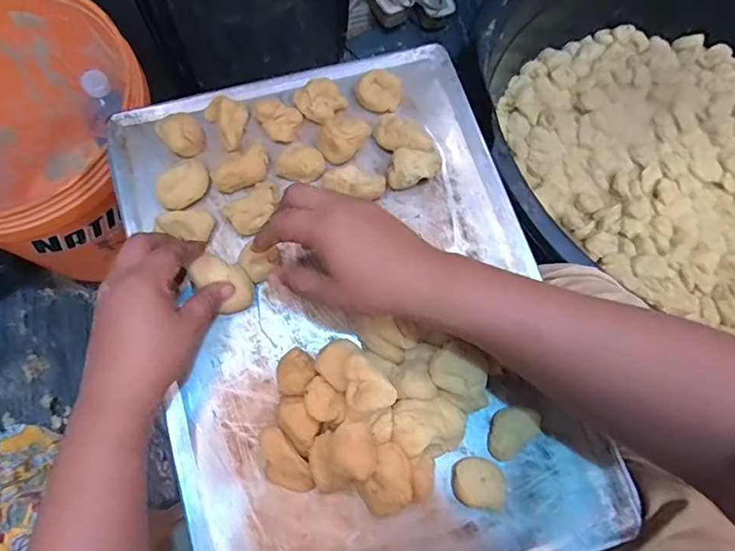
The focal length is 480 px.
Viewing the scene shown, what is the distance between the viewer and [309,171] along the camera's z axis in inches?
16.42

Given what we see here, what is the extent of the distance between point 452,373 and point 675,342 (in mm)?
137

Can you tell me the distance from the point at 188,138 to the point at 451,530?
380 millimetres

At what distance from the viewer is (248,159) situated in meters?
0.406

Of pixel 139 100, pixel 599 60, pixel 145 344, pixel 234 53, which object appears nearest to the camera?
pixel 145 344

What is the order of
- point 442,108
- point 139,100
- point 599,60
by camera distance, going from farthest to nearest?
point 599,60, point 139,100, point 442,108

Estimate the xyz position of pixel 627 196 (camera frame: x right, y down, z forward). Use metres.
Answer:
(0.420, -0.129, 0.832)

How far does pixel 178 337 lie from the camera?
0.318 meters

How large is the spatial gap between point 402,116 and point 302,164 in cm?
11.5

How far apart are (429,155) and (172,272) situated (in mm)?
241

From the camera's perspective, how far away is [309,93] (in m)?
0.441

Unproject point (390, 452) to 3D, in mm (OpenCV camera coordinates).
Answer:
(15, 126, 346)

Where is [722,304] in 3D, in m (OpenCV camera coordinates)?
(0.531, 0.044, 0.784)

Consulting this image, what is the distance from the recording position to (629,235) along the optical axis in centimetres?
79.9

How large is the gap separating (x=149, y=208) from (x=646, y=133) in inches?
32.62

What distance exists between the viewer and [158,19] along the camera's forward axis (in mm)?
668

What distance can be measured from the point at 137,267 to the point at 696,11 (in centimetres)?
110.9

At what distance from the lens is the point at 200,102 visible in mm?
434

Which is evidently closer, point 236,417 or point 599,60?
point 236,417

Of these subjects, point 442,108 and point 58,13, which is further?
point 58,13

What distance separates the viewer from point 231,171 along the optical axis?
40.2 cm

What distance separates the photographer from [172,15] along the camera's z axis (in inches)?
26.73

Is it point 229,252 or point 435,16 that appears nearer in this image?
point 229,252
